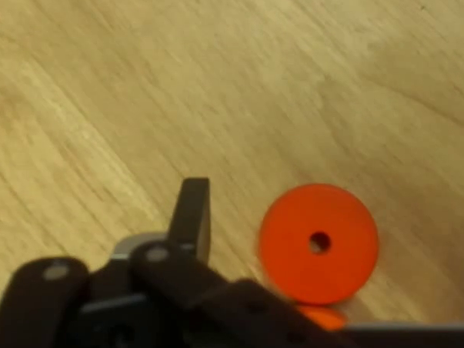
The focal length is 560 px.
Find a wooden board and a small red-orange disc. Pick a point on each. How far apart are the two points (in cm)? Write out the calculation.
Wooden board: pixel (71, 28), depth ~ 18.8 cm
Small red-orange disc: pixel (317, 239), depth ~ 17.9 cm
Offset across the image ~ 10.6 cm
Depth offset = 18.8 - 17.9 = 0.9 cm
Total distance = sqrt(offset across the image**2 + depth offset**2) = sqrt(10.6**2 + 0.9**2) = 10.6 cm
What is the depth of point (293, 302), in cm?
17.7
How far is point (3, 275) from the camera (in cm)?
18.1
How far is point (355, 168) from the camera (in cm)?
18.5
